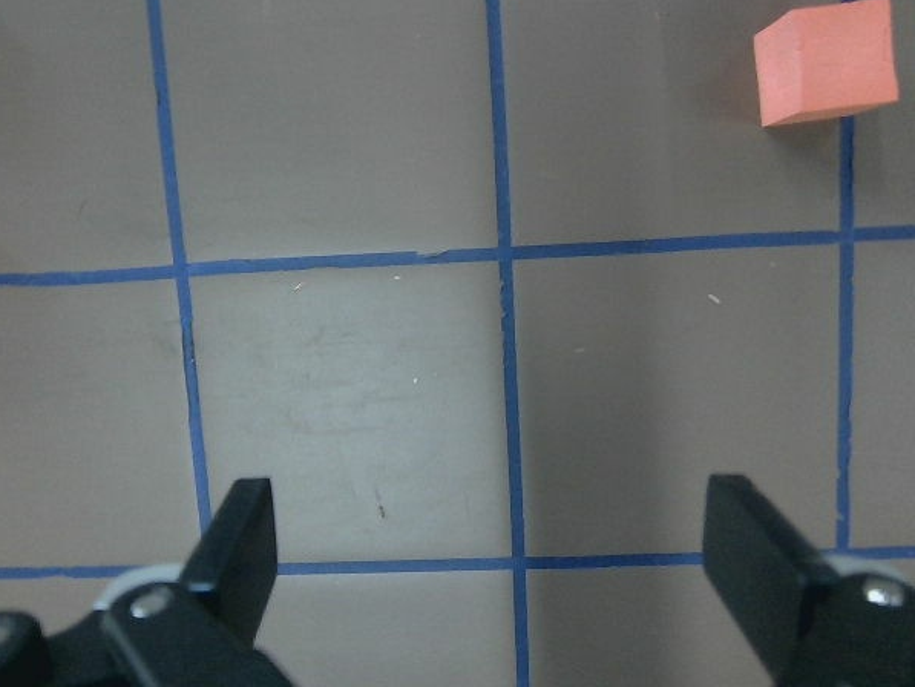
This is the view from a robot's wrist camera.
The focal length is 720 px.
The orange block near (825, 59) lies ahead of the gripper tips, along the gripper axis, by 31.8 cm.
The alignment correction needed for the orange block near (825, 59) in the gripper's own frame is 21.9 cm right and 13.5 cm up.
